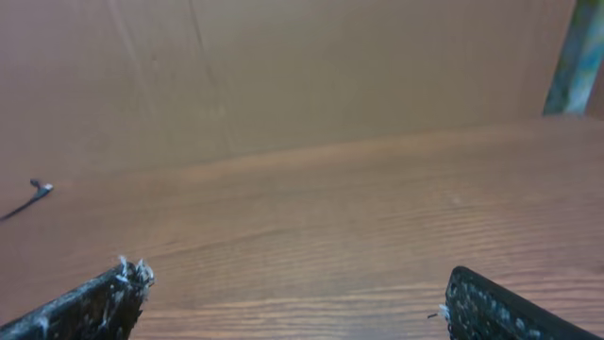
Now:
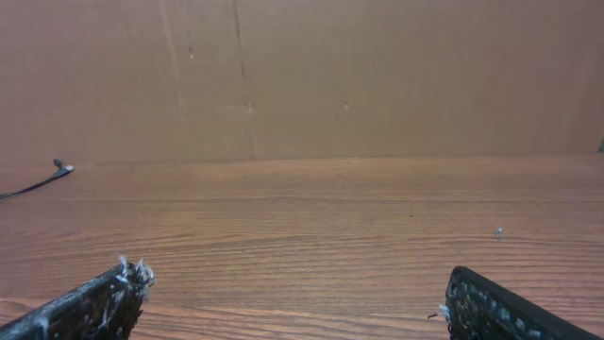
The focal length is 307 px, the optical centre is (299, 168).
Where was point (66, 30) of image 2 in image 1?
[20, 49]
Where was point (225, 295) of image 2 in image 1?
[221, 292]
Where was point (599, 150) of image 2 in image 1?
[544, 113]
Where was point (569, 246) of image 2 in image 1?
[513, 209]
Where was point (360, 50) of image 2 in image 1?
[320, 43]
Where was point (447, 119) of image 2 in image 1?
[408, 100]
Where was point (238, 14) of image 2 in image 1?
[197, 19]
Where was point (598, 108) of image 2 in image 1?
[539, 77]
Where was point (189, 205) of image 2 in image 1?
[175, 211]
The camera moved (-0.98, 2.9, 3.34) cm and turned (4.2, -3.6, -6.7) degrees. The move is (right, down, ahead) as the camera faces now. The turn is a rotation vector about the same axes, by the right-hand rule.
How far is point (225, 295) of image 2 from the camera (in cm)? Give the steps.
Same point in image 1: (221, 292)
Lens distortion: small
Corrected for the turn = (221, 292) rotated by (-4.2, 3.6, 6.7) degrees = (224, 308)
Disparity in y = 308 - 295 = 13 px
Pixels from centre = 308 - 168 = 140 px
Depth = (focal length × move down - pixels from centre × move ahead) / disparity = (307 × 2.9 - 140 × 3.34) / 13 = (890.3 - 467.6) / 13 = 422.7 / 13 = 32.5 cm
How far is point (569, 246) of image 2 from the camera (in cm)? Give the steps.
Same point in image 1: (513, 209)
Lens distortion: small
Corrected for the turn = (513, 209) rotated by (-4.2, 3.6, 6.7) degrees = (539, 262)
Disparity in x = 539 - 569 = -30 px
Pixels from centre = 539 - 299 = 240 px
Depth = (focal length × move right - pixels from centre × move ahead) / disparity = (307 × (-0.98) - 240 × 3.34) / (-30) = (-300.86 - 801.6) / (-30) = -1102.46 / (-30) = 36.7 cm
